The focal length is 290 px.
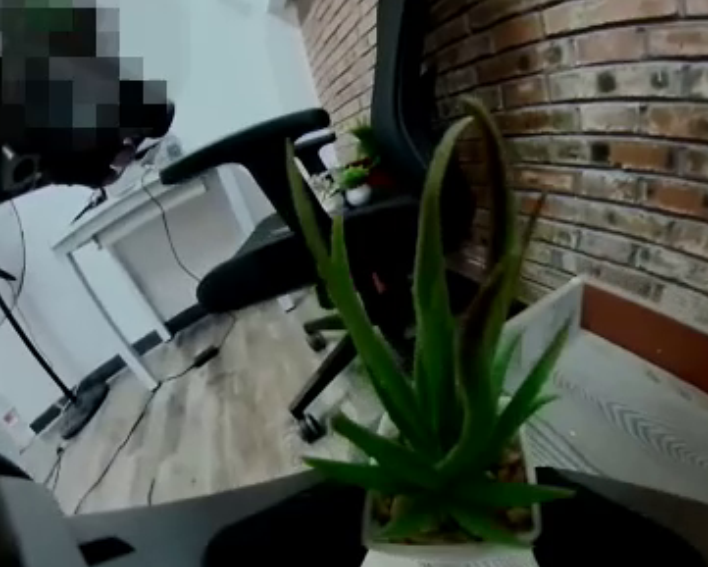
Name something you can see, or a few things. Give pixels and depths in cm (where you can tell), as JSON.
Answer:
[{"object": "single spiky green plant", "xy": [432, 395]}, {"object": "wooden floor", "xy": [222, 411], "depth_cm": 101.6}]

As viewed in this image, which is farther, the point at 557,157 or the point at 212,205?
the point at 212,205

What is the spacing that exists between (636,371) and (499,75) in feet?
2.028

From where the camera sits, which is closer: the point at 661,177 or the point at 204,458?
the point at 661,177

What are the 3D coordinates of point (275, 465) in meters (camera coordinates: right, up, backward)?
(-0.228, -0.458, -0.716)

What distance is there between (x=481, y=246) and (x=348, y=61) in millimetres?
930

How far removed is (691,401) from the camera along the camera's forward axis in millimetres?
135

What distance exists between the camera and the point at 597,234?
44.1cm

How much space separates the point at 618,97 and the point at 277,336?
1.326m

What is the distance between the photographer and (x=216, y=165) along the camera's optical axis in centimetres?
39.2

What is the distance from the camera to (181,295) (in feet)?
5.998

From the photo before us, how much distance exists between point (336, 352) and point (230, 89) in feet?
5.204

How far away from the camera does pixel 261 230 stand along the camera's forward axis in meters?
0.821

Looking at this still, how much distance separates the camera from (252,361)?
1.209m

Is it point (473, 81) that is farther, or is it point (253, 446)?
point (253, 446)

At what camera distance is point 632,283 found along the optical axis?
1.293 ft

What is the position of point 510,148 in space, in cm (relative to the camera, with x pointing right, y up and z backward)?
(31.9, 30.8, -56.8)

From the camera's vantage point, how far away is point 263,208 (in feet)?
5.938
